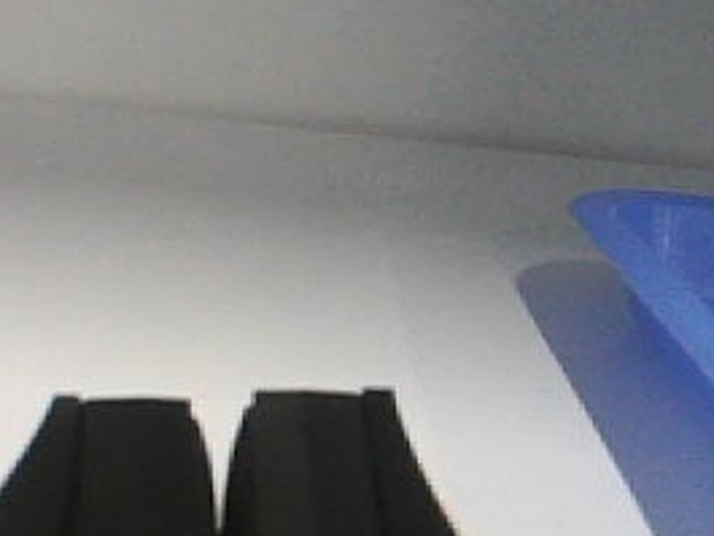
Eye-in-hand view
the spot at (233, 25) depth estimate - 57 centimeters
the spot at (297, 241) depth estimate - 42 centimeters
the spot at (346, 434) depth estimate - 11 centimeters
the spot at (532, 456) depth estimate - 30 centimeters
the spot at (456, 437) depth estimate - 30 centimeters
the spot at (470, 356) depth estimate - 34 centimeters
